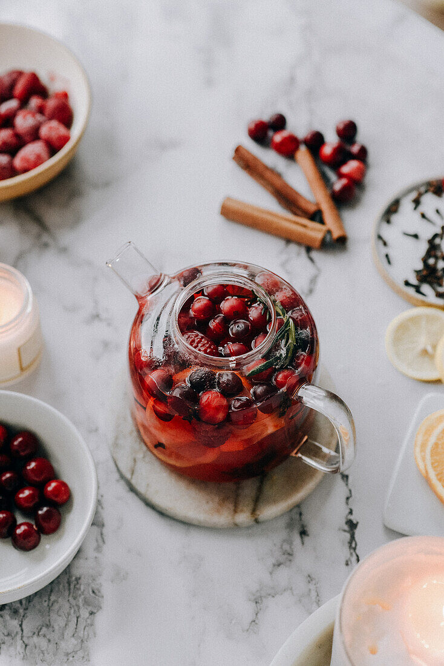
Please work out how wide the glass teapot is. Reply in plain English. That'd be about 0.134 m.
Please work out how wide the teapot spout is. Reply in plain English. That'd be about 0.022 m.
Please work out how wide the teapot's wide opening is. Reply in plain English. That'd be about 0.062 m.
